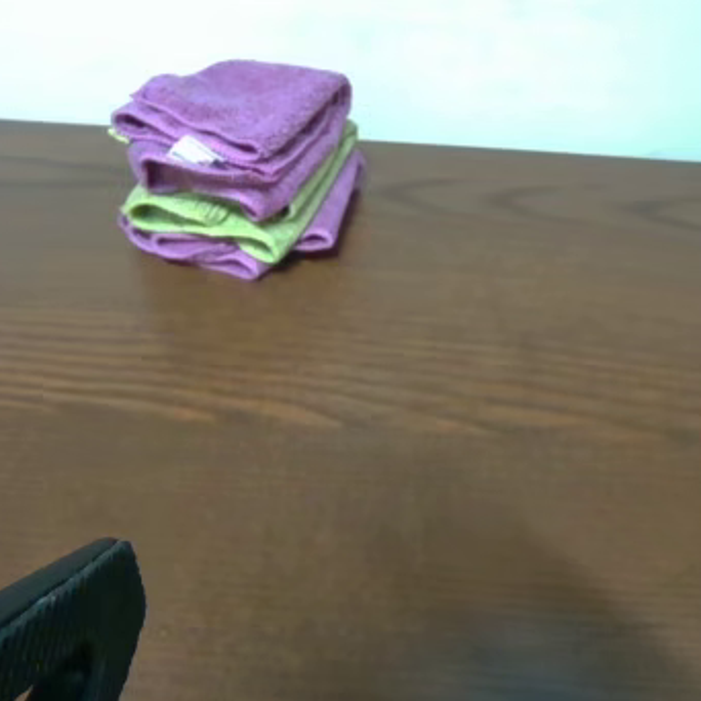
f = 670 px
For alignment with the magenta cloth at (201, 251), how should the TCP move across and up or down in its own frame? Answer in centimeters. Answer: Shift 14.8 cm left and 5.7 cm down.
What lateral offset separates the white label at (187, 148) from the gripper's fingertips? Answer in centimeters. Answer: Approximately 13.8 cm left.
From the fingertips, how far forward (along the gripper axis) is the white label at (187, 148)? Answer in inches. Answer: Close to 11.6 in.
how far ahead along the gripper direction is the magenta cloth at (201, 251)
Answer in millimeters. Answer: 318 mm in the pointing direction.
